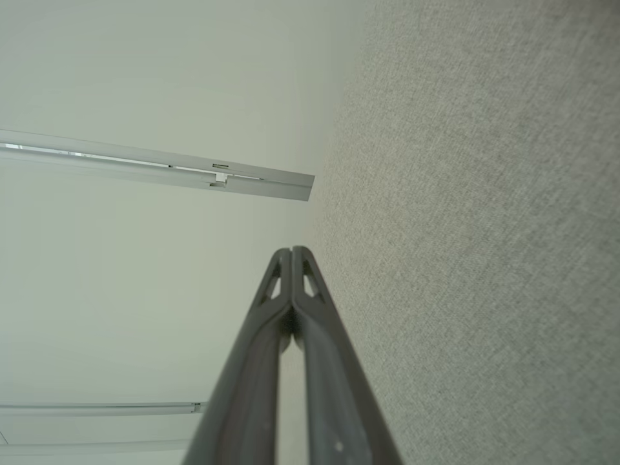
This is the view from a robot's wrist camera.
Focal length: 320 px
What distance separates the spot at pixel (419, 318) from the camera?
It's 200 millimeters away.
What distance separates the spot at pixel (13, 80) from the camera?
It's 476 millimeters away.
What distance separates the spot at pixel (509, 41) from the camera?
It's 163 millimeters away.
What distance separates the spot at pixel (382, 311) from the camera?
It's 236 millimeters away.
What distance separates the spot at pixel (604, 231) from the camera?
It's 119 millimeters away.
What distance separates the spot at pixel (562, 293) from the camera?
It's 130 millimeters away.
